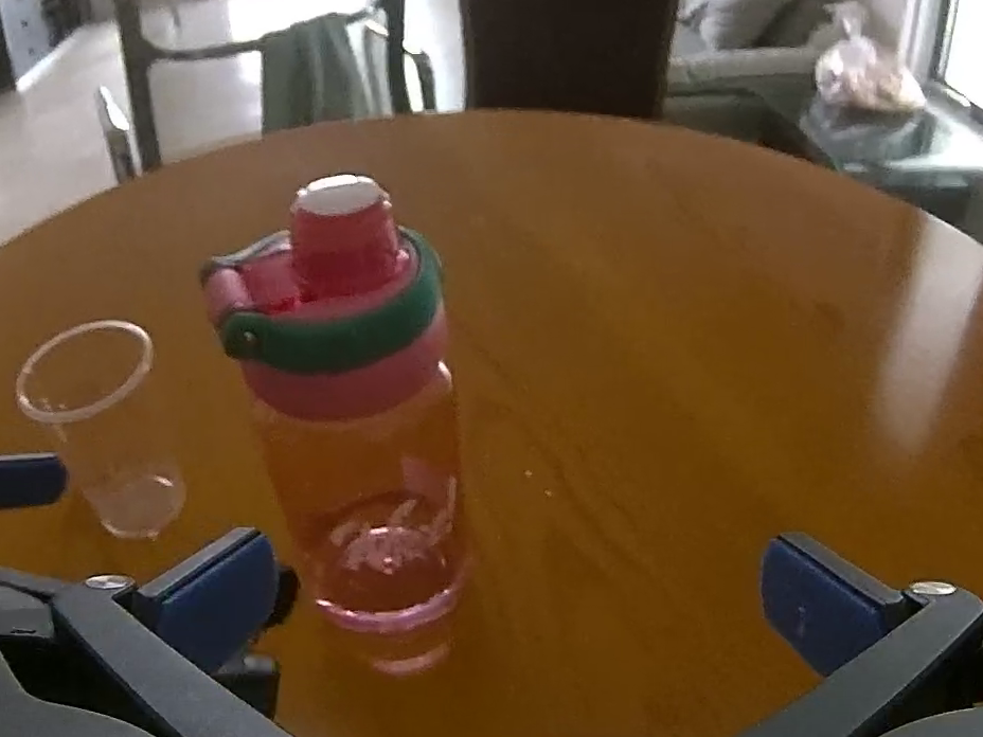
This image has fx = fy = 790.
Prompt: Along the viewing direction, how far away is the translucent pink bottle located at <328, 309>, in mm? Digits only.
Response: 218

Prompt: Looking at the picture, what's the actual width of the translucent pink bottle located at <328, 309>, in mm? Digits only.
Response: 66

